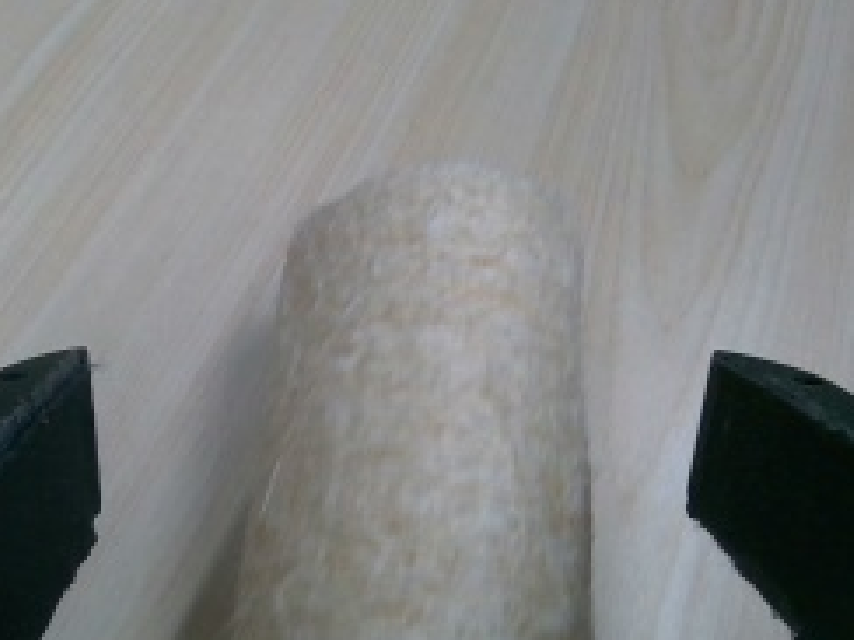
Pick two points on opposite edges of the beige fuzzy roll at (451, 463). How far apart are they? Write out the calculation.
True size ≈ 4.0 cm
Edge pixels: (278, 463), (582, 463)
Apparent size = 582 − 278 = 304 px
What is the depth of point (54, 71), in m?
0.185
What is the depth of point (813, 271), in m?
0.167
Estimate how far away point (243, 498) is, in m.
0.136
